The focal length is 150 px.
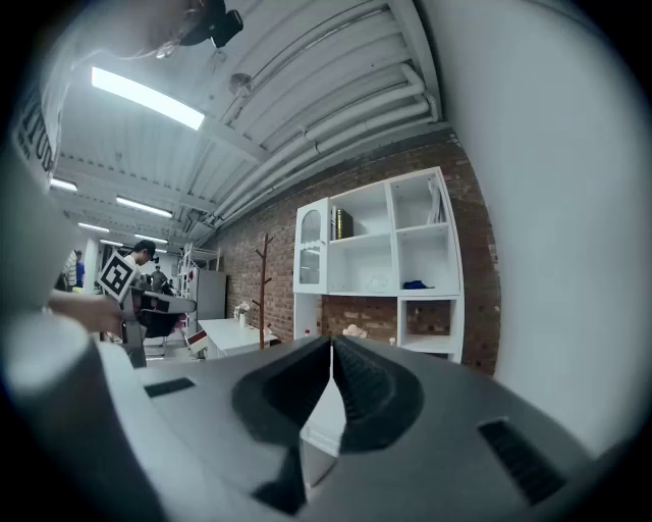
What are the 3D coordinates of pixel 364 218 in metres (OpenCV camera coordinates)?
(0.261, -0.308, 1.119)

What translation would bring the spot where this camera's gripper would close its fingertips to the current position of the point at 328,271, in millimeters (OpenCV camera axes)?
(2, 21, 835)

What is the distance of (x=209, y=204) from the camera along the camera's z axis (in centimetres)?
270.5

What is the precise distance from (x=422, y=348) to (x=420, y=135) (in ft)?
5.28

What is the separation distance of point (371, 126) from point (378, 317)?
146.3cm

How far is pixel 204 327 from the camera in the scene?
4.872 ft

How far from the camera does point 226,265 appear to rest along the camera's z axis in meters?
2.69

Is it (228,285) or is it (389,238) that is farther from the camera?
(228,285)

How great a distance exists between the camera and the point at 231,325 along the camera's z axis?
5.830ft

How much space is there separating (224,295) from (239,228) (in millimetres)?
1232

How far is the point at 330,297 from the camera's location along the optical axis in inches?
50.15

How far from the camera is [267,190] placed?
1872 mm

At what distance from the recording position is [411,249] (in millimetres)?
894

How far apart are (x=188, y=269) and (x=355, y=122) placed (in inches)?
133.91

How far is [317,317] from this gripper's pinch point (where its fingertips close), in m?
1.30

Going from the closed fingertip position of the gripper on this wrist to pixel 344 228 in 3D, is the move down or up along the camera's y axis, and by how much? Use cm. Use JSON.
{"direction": "up", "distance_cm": 25.9}

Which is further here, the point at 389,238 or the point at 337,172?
the point at 337,172

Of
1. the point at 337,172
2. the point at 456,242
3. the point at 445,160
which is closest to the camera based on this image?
the point at 456,242

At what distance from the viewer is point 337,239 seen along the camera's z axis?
0.99 metres

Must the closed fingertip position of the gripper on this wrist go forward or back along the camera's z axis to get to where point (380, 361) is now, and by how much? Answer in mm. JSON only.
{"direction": "back", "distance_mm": 43}

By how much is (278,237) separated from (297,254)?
85.3 cm

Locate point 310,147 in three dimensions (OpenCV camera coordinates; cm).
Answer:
(-19.1, -111.9, 132.7)

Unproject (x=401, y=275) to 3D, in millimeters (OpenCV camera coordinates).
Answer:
(391, 87, 784)

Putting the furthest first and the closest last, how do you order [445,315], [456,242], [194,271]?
[194,271] > [445,315] > [456,242]

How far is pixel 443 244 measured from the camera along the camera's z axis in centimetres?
78.7

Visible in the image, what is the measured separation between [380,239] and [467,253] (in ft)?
1.87

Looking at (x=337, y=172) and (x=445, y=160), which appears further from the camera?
(x=337, y=172)
